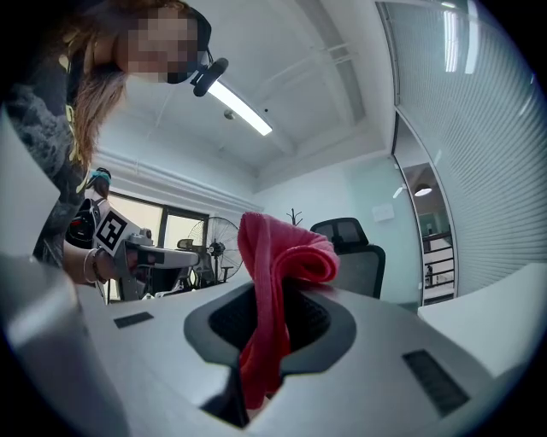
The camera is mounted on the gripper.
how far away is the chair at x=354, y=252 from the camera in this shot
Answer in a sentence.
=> The chair at x=354, y=252 has a depth from the camera of 0.65 m.
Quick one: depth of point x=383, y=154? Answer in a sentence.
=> Point x=383, y=154 lies at roughly 1.65 m from the camera.
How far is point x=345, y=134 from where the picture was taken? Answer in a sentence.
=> Along the camera's viewing axis, point x=345, y=134 is 2.20 m out.
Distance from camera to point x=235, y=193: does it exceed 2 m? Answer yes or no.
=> Yes
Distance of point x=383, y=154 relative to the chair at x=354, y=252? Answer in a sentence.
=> The direct distance between the chair at x=354, y=252 and point x=383, y=154 works out to 2.09 m.
